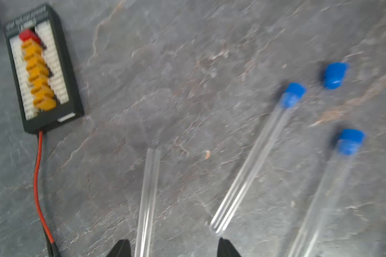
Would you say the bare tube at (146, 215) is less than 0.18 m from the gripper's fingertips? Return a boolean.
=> True
